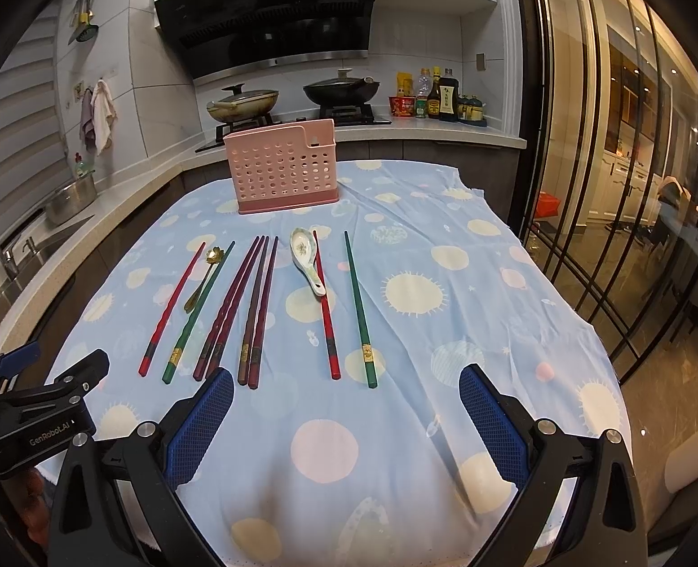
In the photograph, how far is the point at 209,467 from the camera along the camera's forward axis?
0.151m

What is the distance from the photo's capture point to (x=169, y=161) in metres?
0.859

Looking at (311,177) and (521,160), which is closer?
(311,177)

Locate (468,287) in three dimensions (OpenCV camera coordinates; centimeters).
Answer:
(13.3, 0.4, 29.1)

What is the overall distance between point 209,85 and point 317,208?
1.290 metres

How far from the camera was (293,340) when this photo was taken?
9.68 inches

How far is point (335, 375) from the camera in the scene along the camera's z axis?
0.213 metres

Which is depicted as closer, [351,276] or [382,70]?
[351,276]

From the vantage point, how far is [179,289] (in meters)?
0.309

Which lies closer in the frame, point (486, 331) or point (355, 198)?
point (486, 331)

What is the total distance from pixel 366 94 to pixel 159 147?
0.868 metres

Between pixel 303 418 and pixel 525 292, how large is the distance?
0.904 feet

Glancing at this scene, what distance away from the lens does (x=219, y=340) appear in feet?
0.798

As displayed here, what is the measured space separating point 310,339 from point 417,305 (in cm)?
11.1

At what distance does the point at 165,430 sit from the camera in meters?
0.063

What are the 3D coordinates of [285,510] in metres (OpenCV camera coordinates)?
(-0.041, 0.145, 0.131)

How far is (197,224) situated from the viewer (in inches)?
17.97
